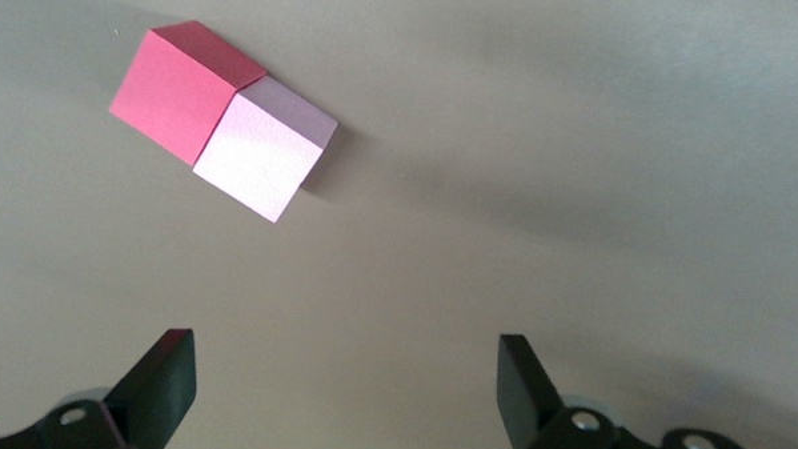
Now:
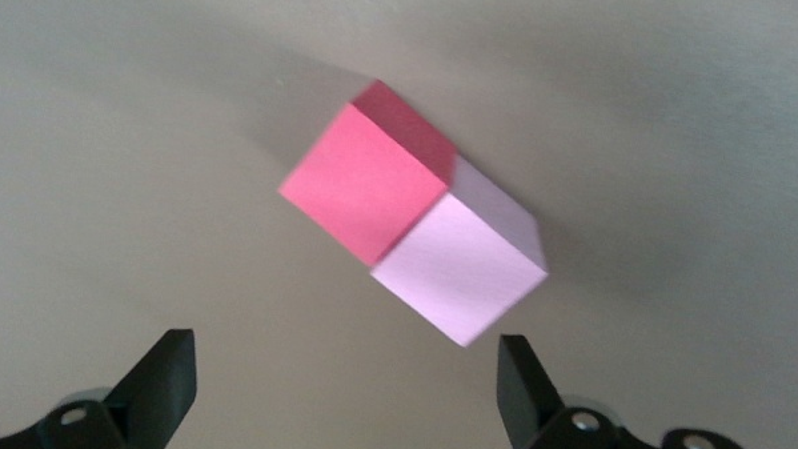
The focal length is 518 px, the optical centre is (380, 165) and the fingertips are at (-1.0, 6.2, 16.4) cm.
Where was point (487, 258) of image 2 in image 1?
[278, 143]
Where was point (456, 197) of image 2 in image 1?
[243, 96]
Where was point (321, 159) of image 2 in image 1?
[137, 78]
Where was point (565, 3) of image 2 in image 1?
out of view
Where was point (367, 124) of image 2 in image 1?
[166, 46]
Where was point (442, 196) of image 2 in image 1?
[233, 97]
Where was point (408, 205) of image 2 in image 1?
[211, 108]
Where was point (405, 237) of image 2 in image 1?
[212, 135]
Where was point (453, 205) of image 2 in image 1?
[242, 102]
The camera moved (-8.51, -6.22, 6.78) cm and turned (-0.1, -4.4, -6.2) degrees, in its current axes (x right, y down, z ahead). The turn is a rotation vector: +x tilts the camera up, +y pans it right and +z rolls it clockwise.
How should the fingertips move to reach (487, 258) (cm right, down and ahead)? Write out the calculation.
Same point in image 1: (278, 143)
Lens distortion: small
Corrected for the turn = (278, 143) rotated by (0.1, 4.4, 6.2) degrees = (322, 134)
Parallax in x = 322 - 487 = -165 px
Pixels from centre = 322 - 380 = -58 px
Depth = (focal length * move right - pixels from centre * move ahead) / parallax = (518 * (-8.51) - (-58) * 6.78) / (-165) = (-4408.18 - (-393.24)) / (-165) = -4014.94 / (-165) = 24.3 cm
Right of the camera = (x - centre x) * depth / focal length = (487 - 380) * 24.3 / 518 = 5.0 cm
Down from the camera = (y - centre y) * depth / focal length = (258 - 165) * 24.3 / 518 = 4.4 cm
Offset = (right, down, depth) - fingertips = (5.0, 4.4, 24.3) - (-1.0, 6.2, 16.4) = (6.0, -1.8, 7.9) cm
If I closed now, would that point be between the fingertips? no
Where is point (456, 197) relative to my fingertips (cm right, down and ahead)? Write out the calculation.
Same point in image 1: (243, 96)
Lens distortion: small
Corrected for the turn = (243, 96) rotated by (0.1, 4.4, 6.2) degrees = (293, 84)
Parallax in x = 293 - 456 = -163 px
Pixels from centre = 293 - 380 = -87 px
Depth = (focal length * move right - pixels from centre * move ahead) / parallax = (518 * (-8.51) - (-87) * 6.78) / (-163) = (-4408.18 - (-589.86)) / (-163) = -3818.32 / (-163) = 23.4 cm
Right of the camera = (x - centre x) * depth / focal length = (456 - 380) * 23.4 / 518 = 3.4 cm
Down from the camera = (y - centre y) * depth / focal length = (197 - 165) * 23.4 / 518 = 1.4 cm
Offset = (right, down, depth) - fingertips = (3.4, 1.4, 23.4) - (-1.0, 6.2, 16.4) = (4.4, -4.8, 7.0) cm
If I closed now, would that point be between the fingertips? no
